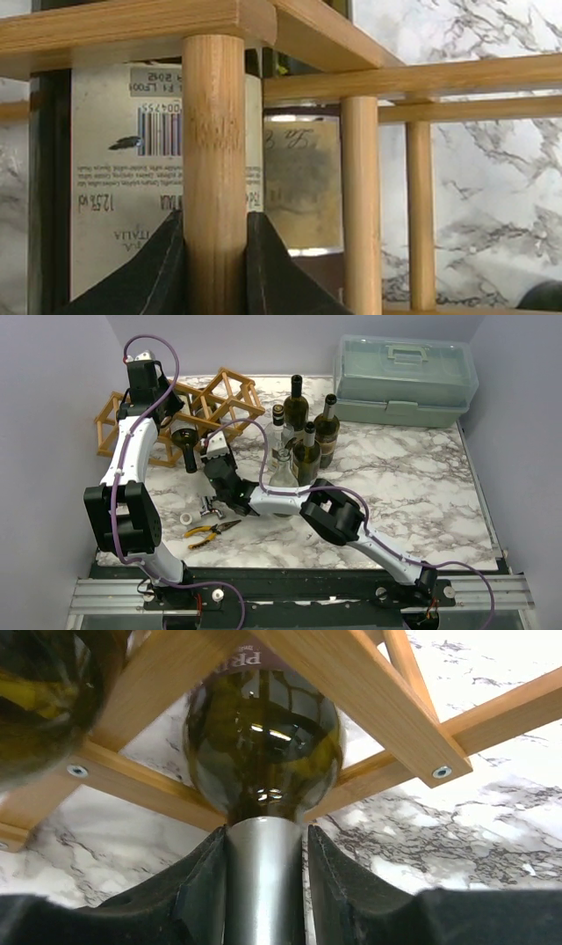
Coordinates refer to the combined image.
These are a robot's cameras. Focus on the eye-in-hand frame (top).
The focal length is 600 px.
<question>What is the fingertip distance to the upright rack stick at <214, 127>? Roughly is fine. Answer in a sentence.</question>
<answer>The Euclidean distance from the gripper fingertips to the upright rack stick at <214, 127> is 35 mm.</answer>
